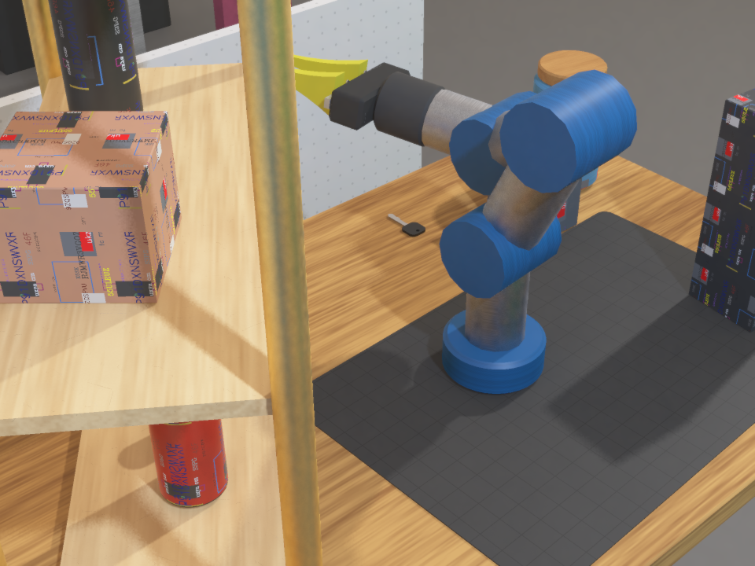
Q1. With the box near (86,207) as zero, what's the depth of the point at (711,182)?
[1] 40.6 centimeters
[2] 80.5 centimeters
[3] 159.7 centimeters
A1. 1

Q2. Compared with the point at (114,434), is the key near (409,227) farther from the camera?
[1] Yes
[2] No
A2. 1

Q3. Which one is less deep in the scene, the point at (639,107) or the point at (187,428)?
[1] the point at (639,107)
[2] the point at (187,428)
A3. 2

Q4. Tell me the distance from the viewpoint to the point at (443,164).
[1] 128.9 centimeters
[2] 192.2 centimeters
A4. 1

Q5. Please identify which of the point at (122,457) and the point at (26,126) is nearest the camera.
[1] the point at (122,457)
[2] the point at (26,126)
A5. 2

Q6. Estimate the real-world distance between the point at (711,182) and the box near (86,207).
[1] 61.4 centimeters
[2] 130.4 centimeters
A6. 1

